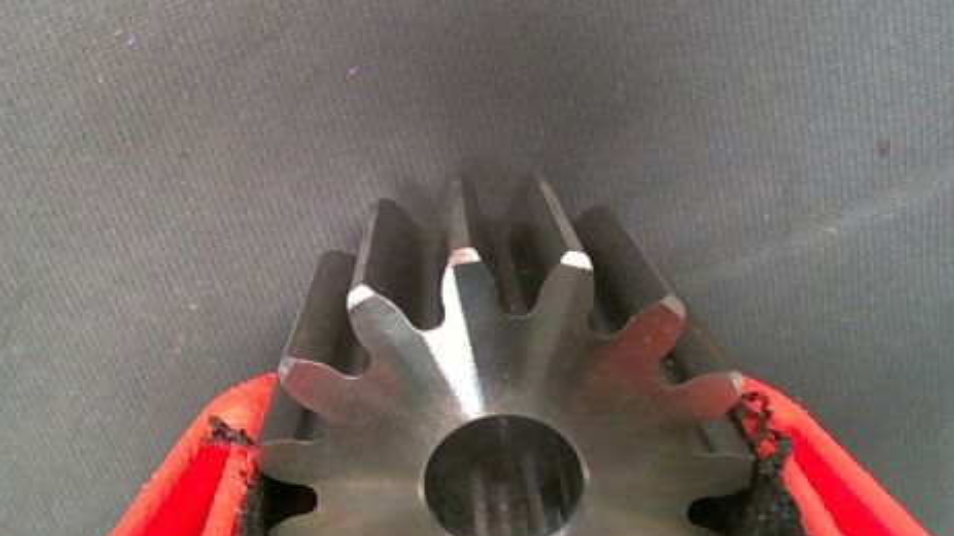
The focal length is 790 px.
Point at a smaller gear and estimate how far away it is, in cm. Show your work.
Location: (514, 479)
Edges: (285, 358), (699, 496)
Size in pixels = √((699 − 285)² + (496 − 358)²) = 436 px
Physical size ≈ 4.2 cm
Depth = focal length × physical size / size in pixels = 790 × 4.2 / 436 = 7.6 cm
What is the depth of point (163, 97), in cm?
10.8
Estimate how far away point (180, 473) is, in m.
0.07
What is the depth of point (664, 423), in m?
0.07
